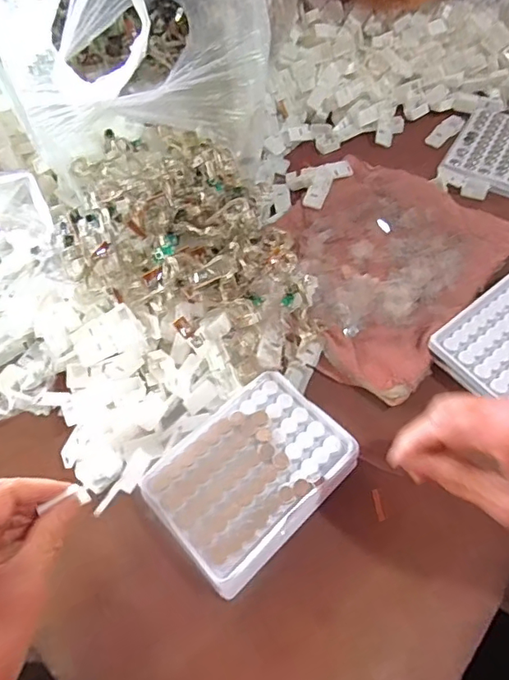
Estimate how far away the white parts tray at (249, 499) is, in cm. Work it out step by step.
Edge pixels: (181, 547), (320, 408)
True span ≈ 14.1 cm
Apparent span = √((320 − 181)² + (547 − 408)²) = 197 px
Focal length ≈ 520 px
Distance from the camera = focal length × true span / apparent span = 520 × 14.1 / 197 = 37.2 cm
